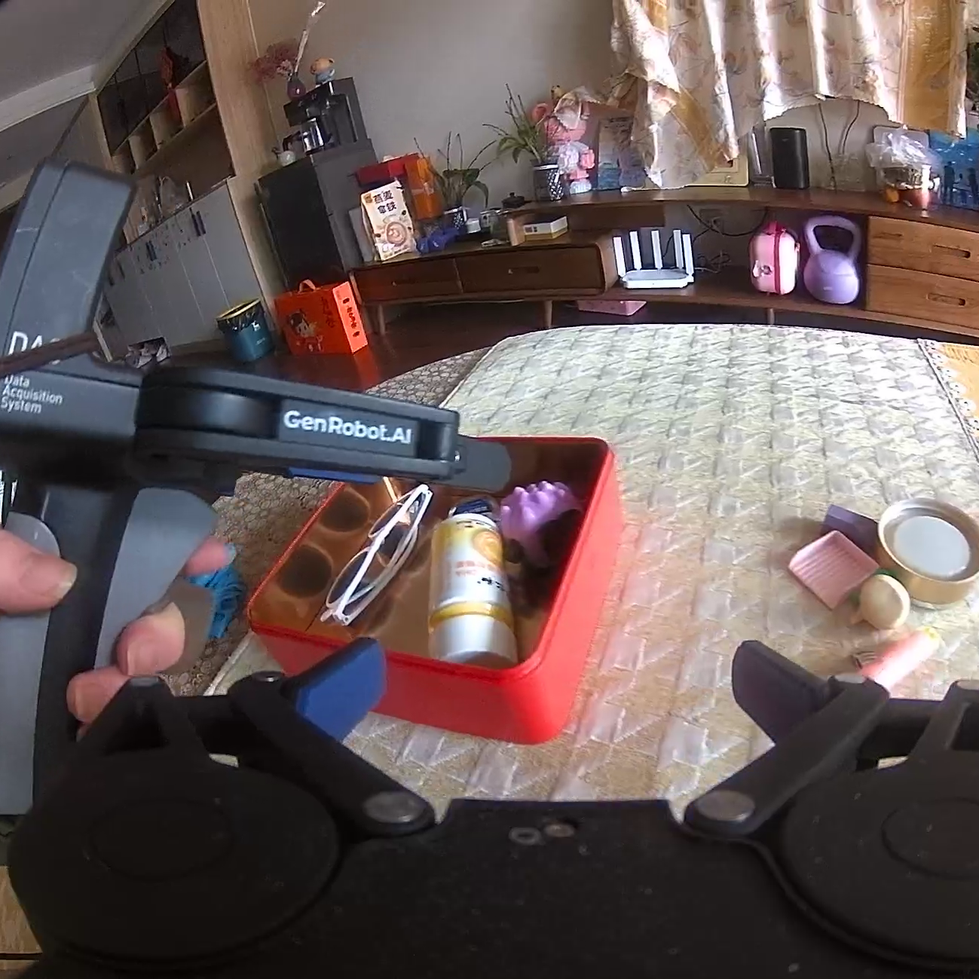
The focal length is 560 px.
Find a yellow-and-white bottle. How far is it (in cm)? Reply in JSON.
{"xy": [471, 585], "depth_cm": 28.9}
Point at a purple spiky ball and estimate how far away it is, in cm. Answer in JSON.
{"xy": [537, 508], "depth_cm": 32.9}
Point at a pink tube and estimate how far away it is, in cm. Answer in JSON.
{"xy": [901, 655], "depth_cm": 24.0}
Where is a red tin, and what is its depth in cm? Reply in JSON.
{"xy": [573, 596], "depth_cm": 27.2}
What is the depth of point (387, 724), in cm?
28.7
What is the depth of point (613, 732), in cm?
26.3
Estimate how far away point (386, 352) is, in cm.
213.4
